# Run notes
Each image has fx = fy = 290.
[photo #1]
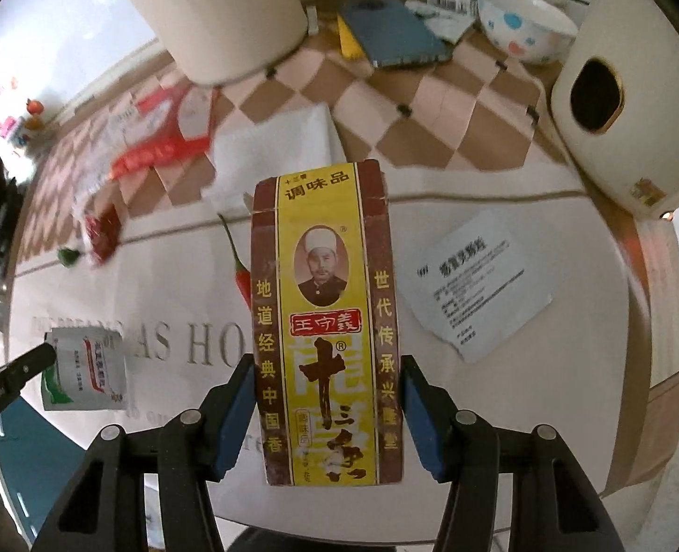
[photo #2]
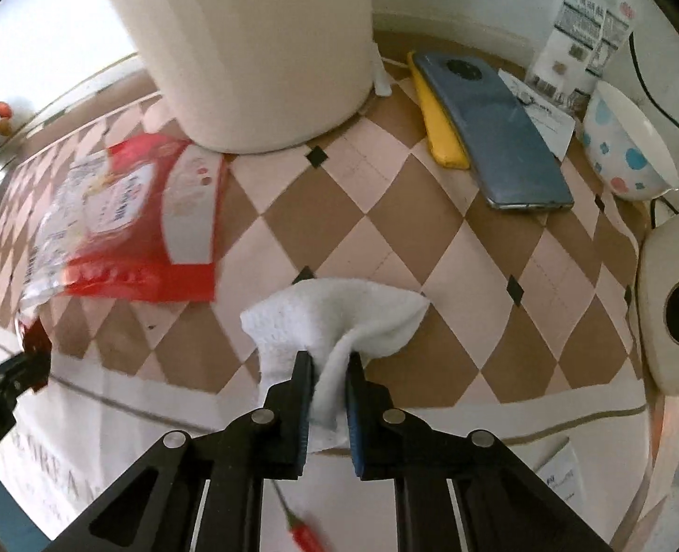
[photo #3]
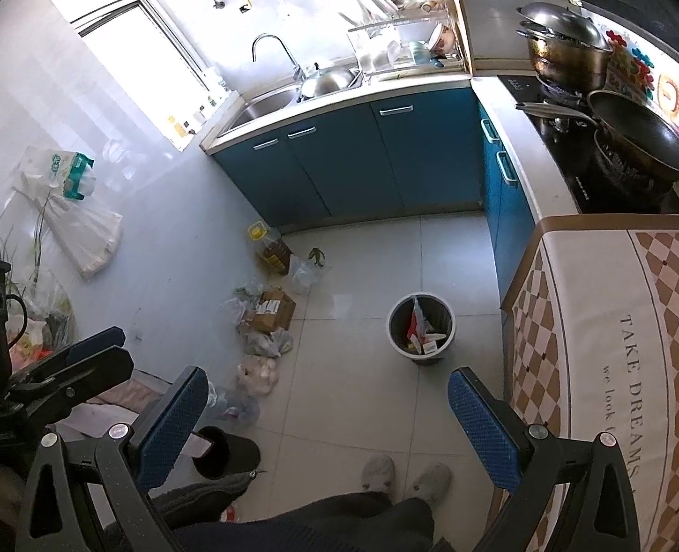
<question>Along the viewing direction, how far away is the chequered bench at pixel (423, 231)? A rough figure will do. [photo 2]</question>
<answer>About 15 centimeters.</answer>
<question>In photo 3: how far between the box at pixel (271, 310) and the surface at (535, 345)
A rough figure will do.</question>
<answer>That's roughly 116 centimeters.</answer>
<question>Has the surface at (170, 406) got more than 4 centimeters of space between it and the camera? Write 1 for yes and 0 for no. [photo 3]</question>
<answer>1</answer>
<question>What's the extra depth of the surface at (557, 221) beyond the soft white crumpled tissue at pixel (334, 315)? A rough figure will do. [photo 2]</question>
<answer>It's 3 centimeters deeper.</answer>
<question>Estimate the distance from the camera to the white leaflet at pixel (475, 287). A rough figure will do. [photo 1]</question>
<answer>Estimated at 15 centimeters.</answer>
